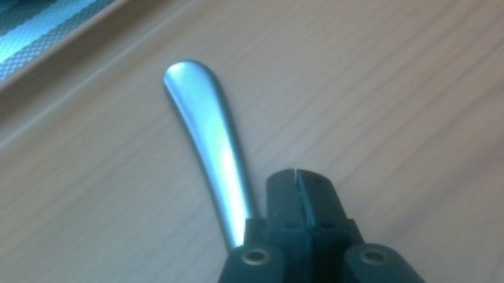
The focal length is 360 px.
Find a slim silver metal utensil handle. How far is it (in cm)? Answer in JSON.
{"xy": [191, 83], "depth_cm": 12.7}
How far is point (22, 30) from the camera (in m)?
0.141
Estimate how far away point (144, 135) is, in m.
0.124
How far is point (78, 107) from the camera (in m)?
0.126
